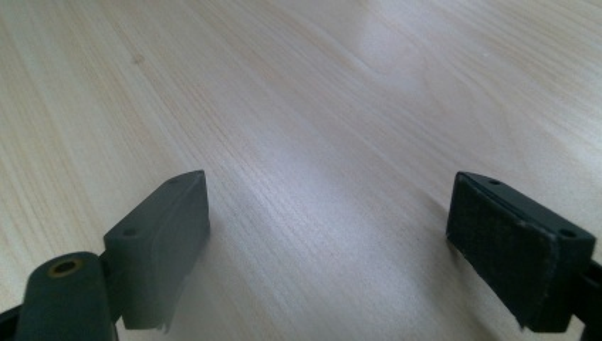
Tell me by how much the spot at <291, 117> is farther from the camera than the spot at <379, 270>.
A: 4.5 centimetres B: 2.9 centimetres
B
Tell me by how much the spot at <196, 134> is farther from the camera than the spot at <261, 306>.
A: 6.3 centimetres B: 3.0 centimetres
B
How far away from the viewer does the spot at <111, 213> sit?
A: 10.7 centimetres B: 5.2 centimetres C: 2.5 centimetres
A
